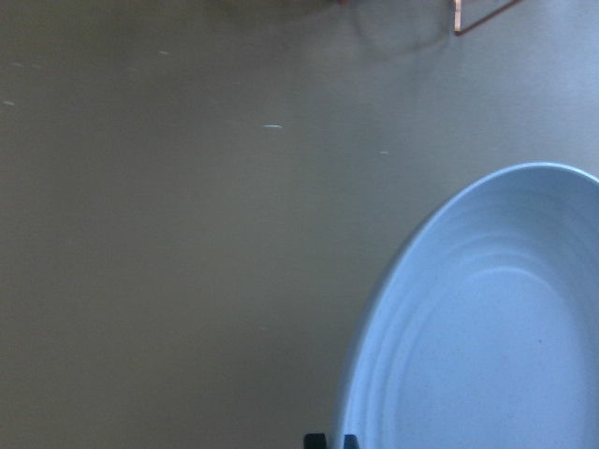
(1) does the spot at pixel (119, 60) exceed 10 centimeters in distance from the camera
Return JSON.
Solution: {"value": true}
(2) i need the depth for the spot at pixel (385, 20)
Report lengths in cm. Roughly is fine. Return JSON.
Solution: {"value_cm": 28}
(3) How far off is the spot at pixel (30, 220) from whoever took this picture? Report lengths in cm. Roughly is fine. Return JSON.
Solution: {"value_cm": 21}
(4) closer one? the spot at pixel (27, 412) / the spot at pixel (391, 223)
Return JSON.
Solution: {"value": "spot at pixel (27, 412)"}
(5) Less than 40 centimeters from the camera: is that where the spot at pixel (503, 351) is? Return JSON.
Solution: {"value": true}
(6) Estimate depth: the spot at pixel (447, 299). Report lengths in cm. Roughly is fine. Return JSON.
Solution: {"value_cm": 20}
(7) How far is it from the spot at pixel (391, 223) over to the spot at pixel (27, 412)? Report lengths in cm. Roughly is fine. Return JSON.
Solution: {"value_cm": 23}
